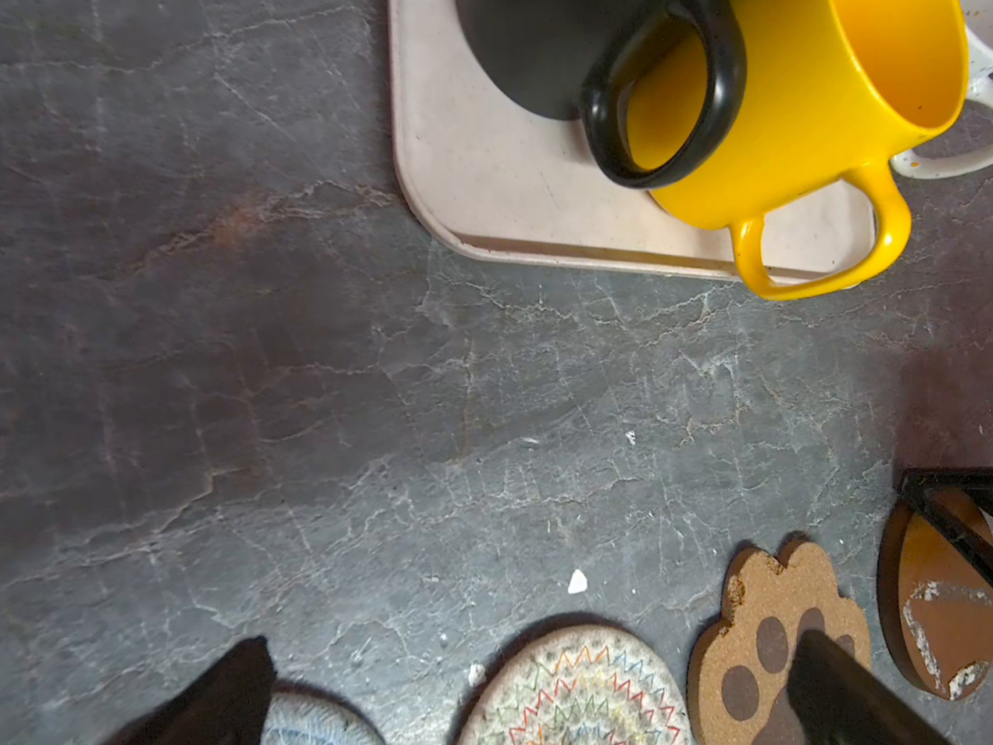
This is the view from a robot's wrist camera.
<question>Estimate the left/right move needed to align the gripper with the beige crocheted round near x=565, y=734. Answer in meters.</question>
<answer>Right by 0.014 meters.</answer>
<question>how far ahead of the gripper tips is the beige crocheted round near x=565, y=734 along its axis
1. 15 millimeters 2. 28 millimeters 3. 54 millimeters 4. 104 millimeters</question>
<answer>3.</answer>
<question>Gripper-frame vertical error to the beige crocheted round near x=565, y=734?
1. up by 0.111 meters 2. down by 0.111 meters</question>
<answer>2.</answer>
